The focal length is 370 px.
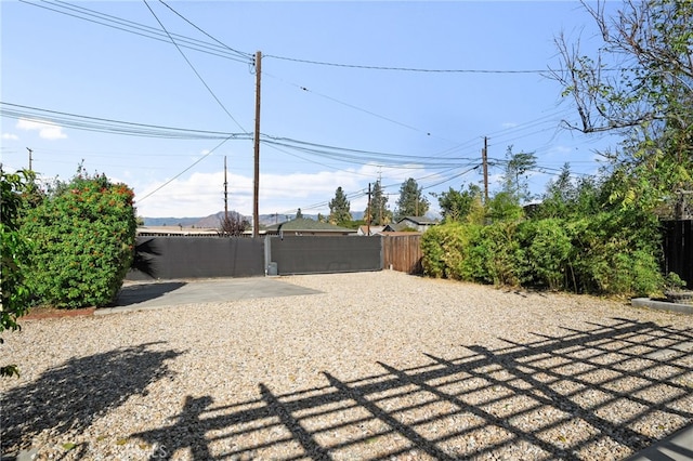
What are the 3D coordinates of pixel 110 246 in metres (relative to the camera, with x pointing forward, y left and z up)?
(7.05, 4.54, -0.30)

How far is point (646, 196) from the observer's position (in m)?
5.59

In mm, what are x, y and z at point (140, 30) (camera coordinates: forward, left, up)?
(11320, 6379, 6178)

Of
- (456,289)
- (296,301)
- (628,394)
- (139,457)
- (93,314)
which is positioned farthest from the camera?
(456,289)

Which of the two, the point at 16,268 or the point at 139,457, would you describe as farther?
the point at 139,457

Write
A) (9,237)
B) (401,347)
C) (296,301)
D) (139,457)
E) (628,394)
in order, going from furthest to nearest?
(296,301)
(401,347)
(628,394)
(139,457)
(9,237)

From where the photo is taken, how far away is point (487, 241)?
35.0 ft

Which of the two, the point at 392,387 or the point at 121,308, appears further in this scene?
the point at 121,308

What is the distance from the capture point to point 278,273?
1501cm

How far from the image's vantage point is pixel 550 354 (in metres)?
4.32

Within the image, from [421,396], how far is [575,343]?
2.83 m

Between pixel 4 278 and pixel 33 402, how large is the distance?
201 cm

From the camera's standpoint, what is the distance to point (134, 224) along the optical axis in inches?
313

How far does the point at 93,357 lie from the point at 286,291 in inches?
235

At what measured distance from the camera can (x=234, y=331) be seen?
5.68 metres

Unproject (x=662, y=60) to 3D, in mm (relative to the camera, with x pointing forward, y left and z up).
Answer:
(5129, -4422, 2389)

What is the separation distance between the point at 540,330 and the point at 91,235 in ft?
26.2

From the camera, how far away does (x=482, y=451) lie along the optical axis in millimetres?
2328

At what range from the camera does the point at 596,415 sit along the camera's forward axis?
109 inches

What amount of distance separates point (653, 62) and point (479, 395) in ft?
18.2

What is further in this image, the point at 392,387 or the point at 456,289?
the point at 456,289

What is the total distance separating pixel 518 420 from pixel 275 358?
265 cm

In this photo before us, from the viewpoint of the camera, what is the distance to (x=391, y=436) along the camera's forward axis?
253 centimetres
